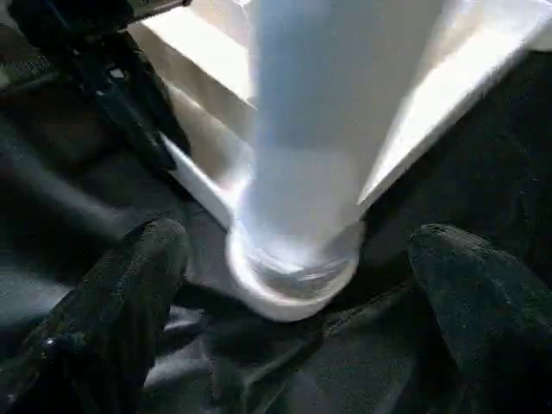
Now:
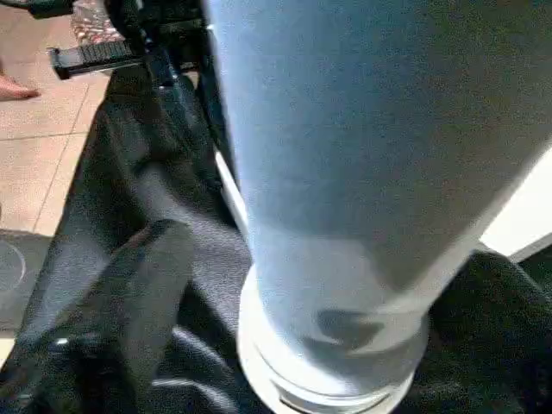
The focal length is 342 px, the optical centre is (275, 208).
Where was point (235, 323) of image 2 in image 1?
hidden
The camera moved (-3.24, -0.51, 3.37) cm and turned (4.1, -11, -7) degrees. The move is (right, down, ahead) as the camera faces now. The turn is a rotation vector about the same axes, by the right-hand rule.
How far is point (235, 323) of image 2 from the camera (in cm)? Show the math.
Match in image 1: hidden, so can't triangulate
Depth: about 16.0 cm
